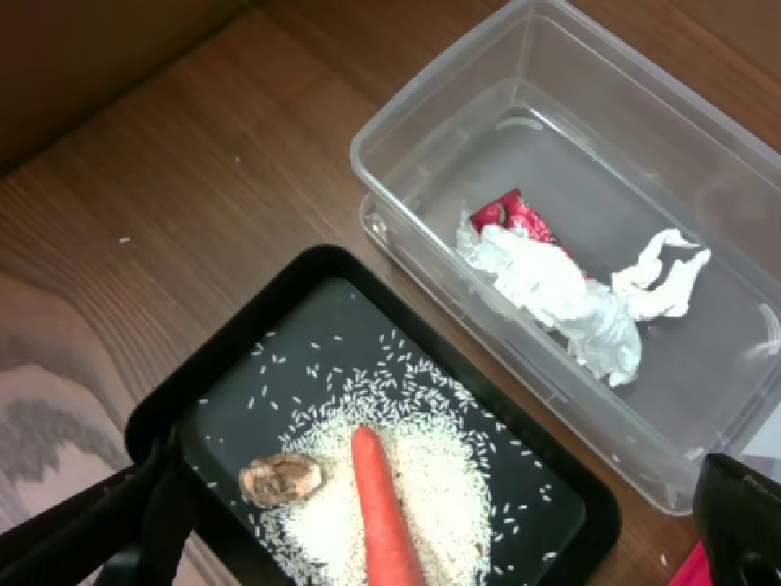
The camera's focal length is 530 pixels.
[request] Which is the closer one to the gripper tips, the black tray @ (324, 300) or the carrot?
[reply] Should be the carrot.
